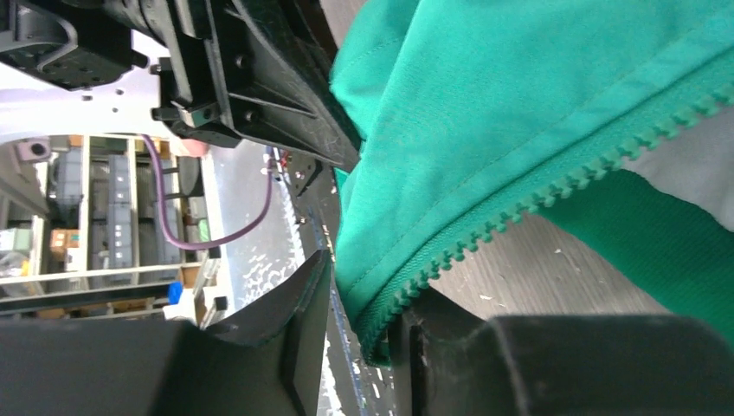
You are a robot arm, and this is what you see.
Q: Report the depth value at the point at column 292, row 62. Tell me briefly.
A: I'd estimate 16.5 cm.
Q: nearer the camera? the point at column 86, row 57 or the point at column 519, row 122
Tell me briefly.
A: It's the point at column 519, row 122.
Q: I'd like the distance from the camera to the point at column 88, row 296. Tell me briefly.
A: It's 329.1 cm away.
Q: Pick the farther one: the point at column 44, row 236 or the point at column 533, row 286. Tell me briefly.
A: The point at column 44, row 236 is deeper.
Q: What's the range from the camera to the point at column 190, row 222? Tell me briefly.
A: I'd estimate 390.6 cm.
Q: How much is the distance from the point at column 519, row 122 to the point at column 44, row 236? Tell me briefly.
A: roughly 412.7 cm
